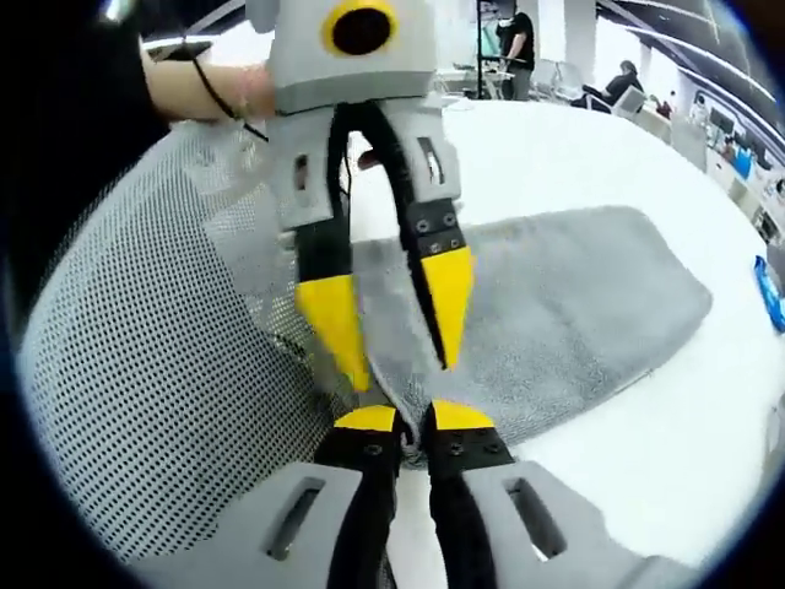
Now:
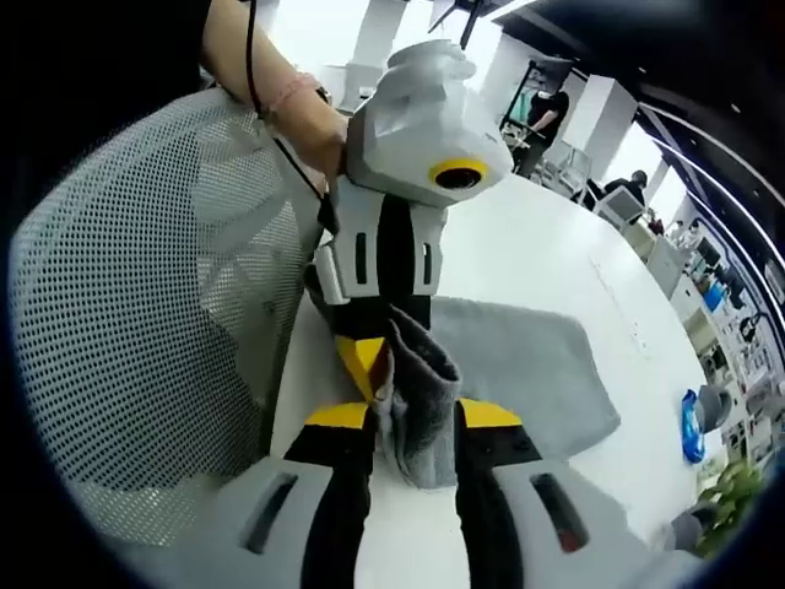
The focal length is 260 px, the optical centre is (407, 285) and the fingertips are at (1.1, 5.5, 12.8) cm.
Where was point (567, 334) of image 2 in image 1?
[628, 222]
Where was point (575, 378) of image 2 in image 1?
[652, 265]
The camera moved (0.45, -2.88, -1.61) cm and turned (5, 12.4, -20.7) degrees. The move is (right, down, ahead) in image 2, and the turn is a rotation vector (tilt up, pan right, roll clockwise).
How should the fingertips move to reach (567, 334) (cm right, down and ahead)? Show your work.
In image 1: (628, 222)
Lens distortion: too large to triangulate
Depth by eye ≈ 29.9 cm
Right of the camera ≈ 21.7 cm
Down from the camera ≈ 6.7 cm
Offset = (right, down, depth) − fingertips = (21.7, 6.7, 29.9) − (1.1, 5.5, 12.8) = (20.6, 1.2, 17.1) cm
Between the fingers? no
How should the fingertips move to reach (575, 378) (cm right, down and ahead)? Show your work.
In image 1: (652, 265)
Lens distortion: too large to triangulate
Depth by eye ≈ 24.9 cm
Right of the camera ≈ 20.3 cm
Down from the camera ≈ 11.2 cm
Offset = (right, down, depth) − fingertips = (20.3, 11.2, 24.9) − (1.1, 5.5, 12.8) = (19.2, 5.7, 12.1) cm
Between the fingers? no
